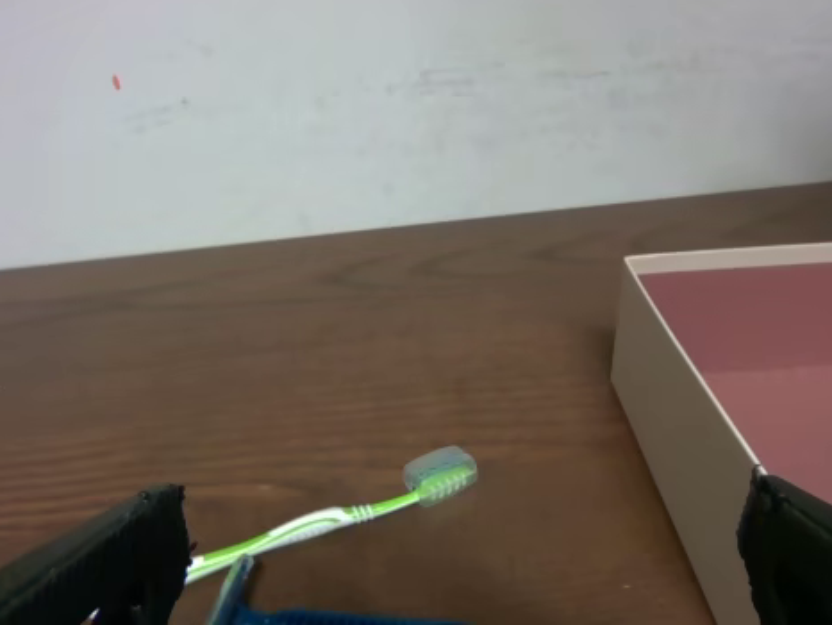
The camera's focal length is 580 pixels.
| finger-to-box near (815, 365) gap | 38.4 cm |
| the toothbrush forward separation from the gripper tips along the approach axis | 17.2 cm |
| the toothbrush lateral offset relative to the gripper | Left by 0.6 cm |
